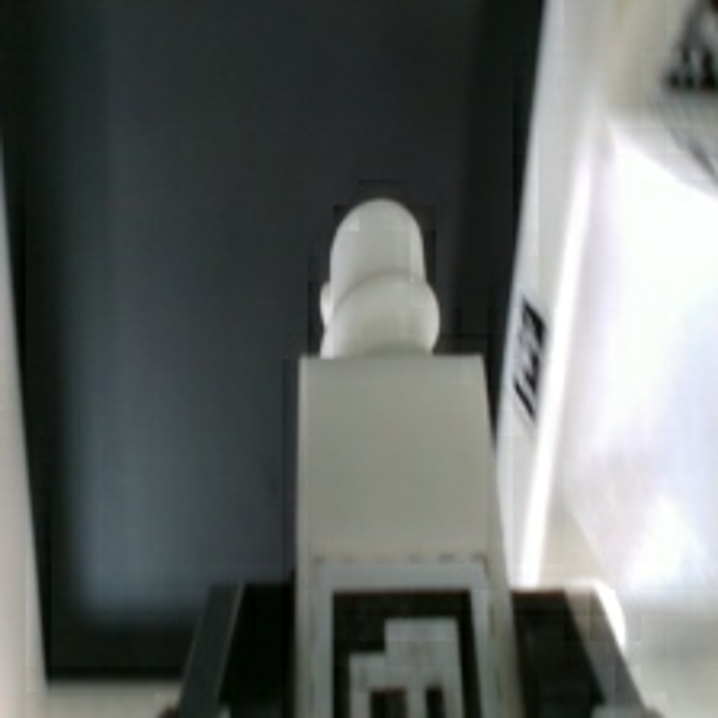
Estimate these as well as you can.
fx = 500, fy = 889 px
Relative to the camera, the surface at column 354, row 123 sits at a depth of 17 centimeters.
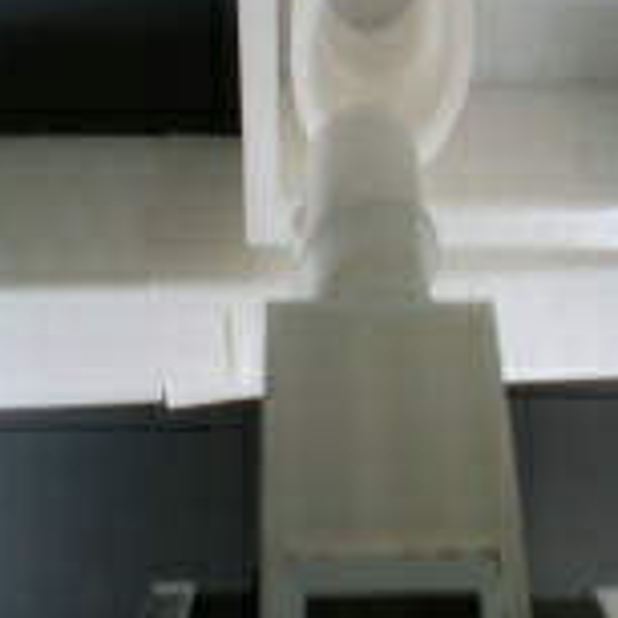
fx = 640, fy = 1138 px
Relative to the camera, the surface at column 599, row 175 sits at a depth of 13 centimeters.
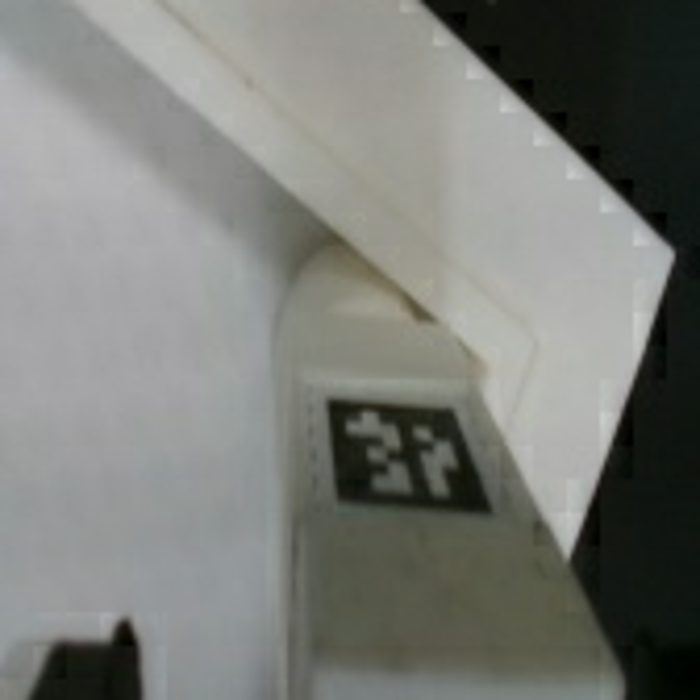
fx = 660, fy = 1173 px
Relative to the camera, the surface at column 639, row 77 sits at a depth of 15 centimeters.
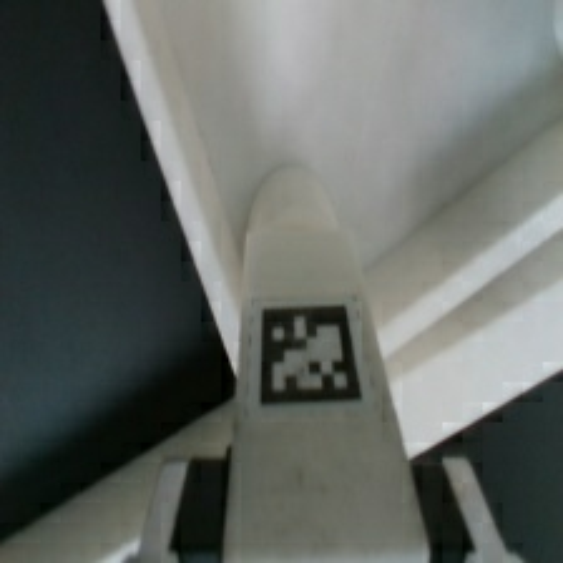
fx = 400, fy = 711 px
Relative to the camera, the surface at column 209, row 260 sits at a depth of 12 centimeters.
